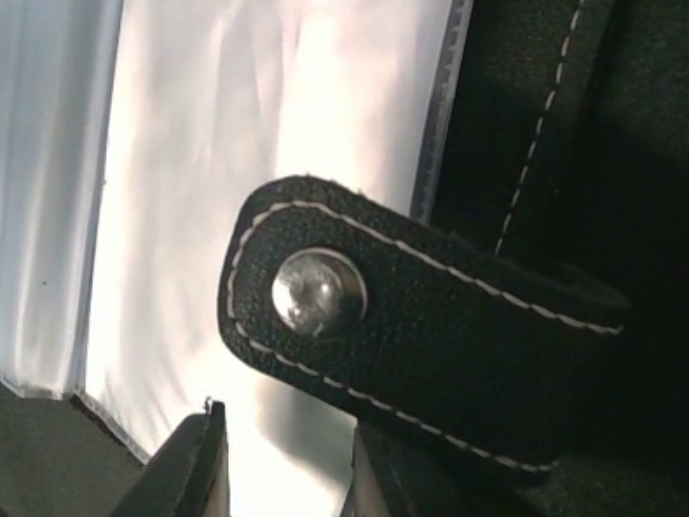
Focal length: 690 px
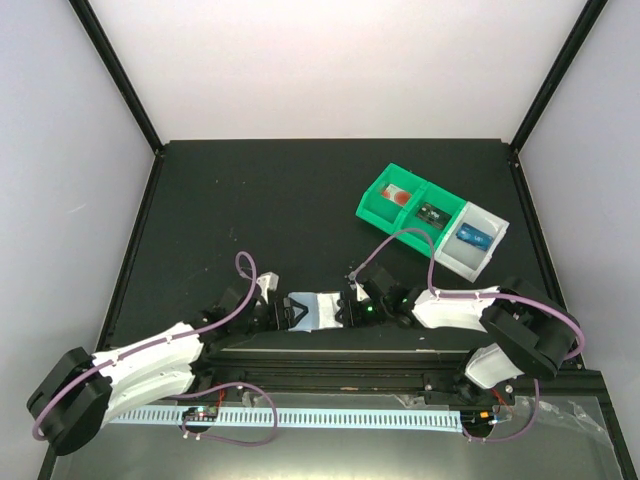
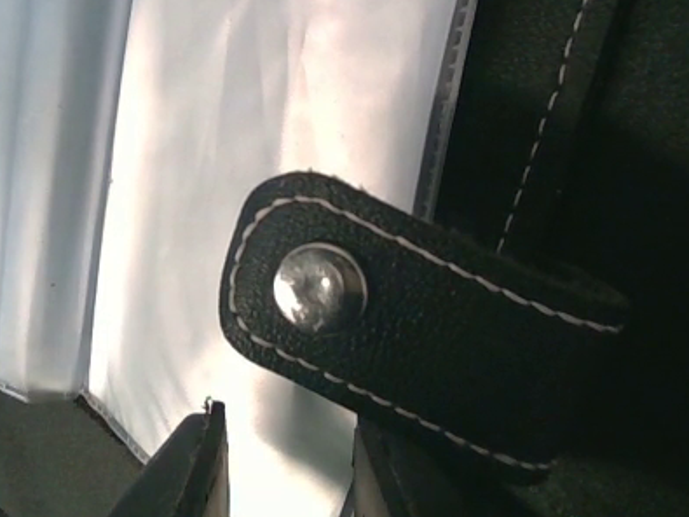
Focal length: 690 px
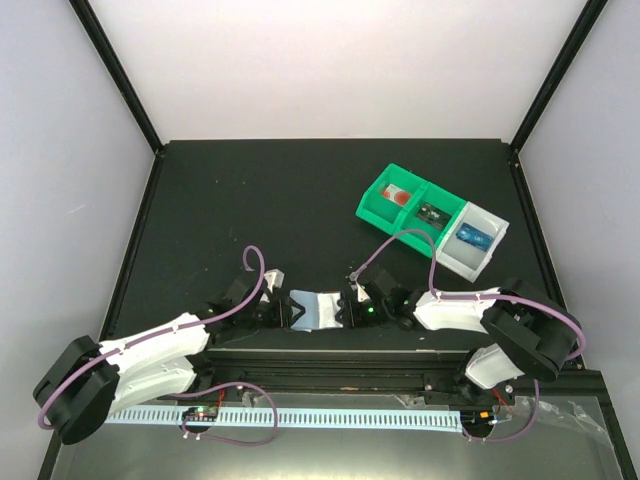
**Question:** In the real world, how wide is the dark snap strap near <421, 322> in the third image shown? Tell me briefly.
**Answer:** Probably around 0.8 inches.

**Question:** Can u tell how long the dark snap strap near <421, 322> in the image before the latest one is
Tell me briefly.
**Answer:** Approximately 1.5 inches.

